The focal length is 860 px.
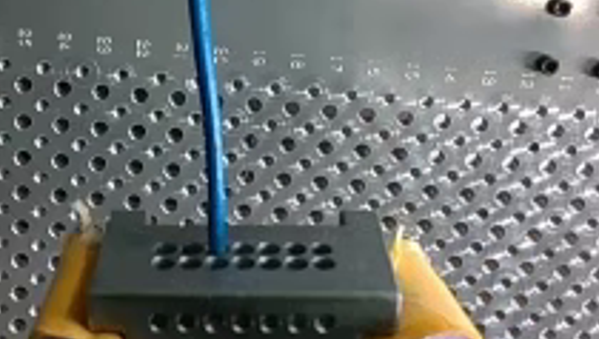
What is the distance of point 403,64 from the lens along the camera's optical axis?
44.8cm

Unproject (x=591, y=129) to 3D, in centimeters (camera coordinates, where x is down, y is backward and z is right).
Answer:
(-2.1, -46.9, 15.4)

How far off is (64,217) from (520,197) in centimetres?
24.8

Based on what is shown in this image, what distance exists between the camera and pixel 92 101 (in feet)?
1.443

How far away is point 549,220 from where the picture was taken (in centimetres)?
48.5

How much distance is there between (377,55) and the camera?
44.5cm

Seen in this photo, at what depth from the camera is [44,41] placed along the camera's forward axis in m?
0.427

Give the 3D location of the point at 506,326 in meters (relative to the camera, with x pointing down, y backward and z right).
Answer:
(0.089, -0.504, 0.117)

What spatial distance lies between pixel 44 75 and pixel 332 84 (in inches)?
5.88

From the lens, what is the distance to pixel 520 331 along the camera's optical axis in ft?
1.659

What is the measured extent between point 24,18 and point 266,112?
0.133 m

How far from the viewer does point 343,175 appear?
0.465 m

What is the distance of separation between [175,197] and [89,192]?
1.82 inches

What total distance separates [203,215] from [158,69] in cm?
8.4

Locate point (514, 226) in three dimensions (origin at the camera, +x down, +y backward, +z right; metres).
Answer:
(0.031, -0.483, 0.117)

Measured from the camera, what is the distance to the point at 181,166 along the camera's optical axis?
455mm

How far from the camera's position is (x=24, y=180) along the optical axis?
17.74 inches

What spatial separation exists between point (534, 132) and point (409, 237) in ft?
0.286
